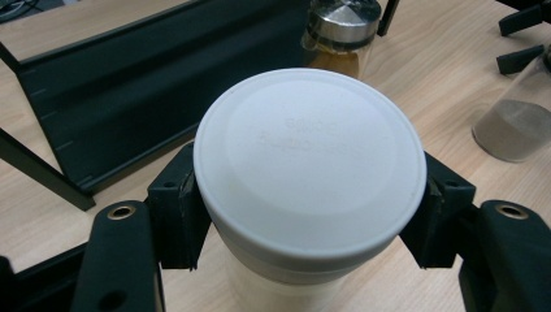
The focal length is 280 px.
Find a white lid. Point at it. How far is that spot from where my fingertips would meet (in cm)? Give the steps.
Where the fingertips would meet: at (299, 175), depth ≈ 11.4 cm
White lid: at (308, 156), depth ≈ 7.7 cm
Forward = object depth - fingertip depth = 7.7 - 11.4 = -3.7 cm
Right of the fingertips ≈ -0.1 cm
Down from the fingertips ≈ -0.7 cm
Total distance = sqrt(forward^2 + right^2 + down^2) = sqrt((-3.7)^2 + (-0.1)^2 + (-0.7)^2) = 3.8 cm
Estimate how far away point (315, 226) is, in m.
0.07
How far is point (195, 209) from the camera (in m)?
0.08
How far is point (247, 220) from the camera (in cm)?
6.7
